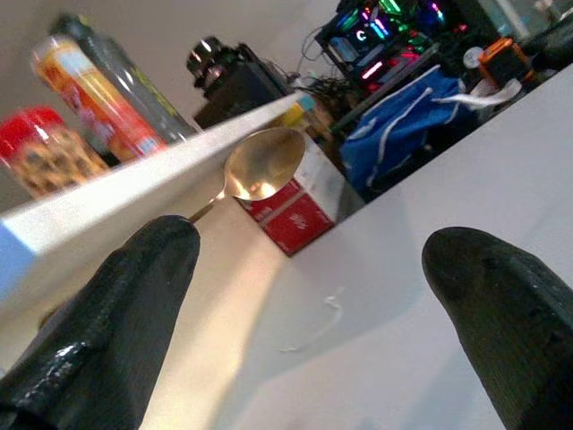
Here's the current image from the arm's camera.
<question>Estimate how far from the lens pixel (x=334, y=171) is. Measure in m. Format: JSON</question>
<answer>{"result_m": 1.049}</answer>
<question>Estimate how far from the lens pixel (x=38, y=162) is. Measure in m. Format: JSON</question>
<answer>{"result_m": 0.440}</answer>
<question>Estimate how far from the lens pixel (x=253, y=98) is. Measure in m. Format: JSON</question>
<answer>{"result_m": 0.939}</answer>
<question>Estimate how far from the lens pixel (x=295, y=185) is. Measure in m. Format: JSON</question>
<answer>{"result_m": 0.827}</answer>
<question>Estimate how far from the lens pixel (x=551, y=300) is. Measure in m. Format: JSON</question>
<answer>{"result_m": 0.062}</answer>
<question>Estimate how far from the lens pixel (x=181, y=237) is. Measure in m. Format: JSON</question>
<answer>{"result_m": 0.088}</answer>
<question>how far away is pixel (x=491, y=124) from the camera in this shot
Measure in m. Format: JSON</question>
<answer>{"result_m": 0.619}</answer>
